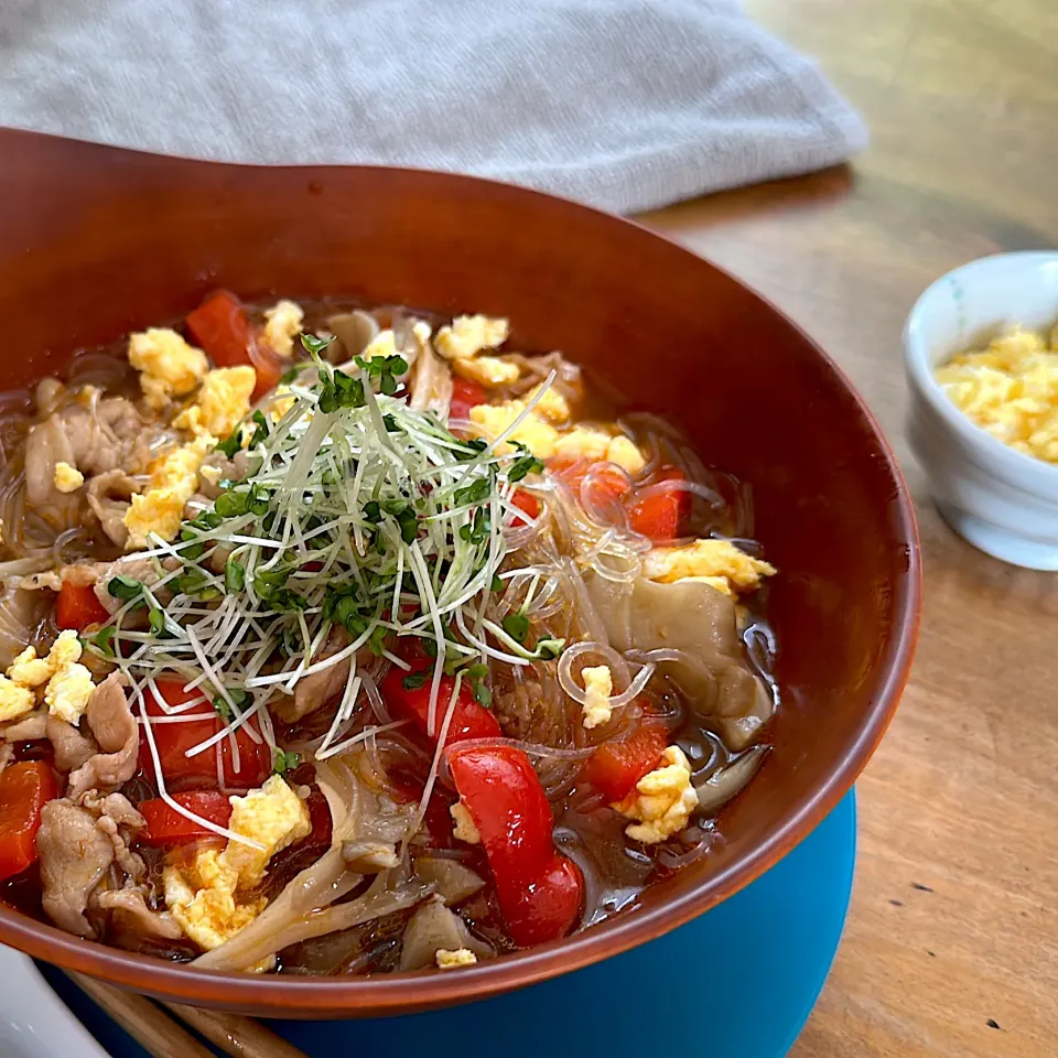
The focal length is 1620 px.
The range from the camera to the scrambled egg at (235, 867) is 30.2 centimetres.
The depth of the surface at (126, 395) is 39.1 centimetres.
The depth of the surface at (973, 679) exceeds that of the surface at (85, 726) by 6.1 centimetres.
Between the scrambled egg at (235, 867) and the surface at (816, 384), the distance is 15.3 centimetres.
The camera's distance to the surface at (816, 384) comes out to 34.1 centimetres.
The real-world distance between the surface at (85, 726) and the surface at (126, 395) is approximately 10.3 centimetres.
